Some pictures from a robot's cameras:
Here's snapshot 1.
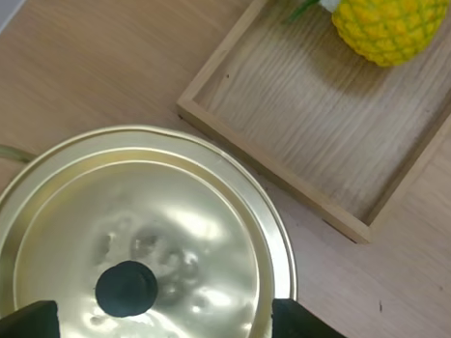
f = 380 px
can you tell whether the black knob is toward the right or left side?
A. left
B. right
A.
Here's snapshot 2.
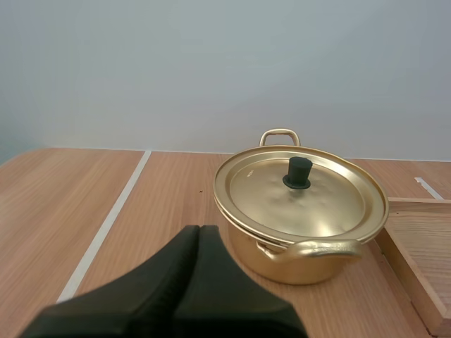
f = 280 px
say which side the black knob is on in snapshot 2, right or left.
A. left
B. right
B.
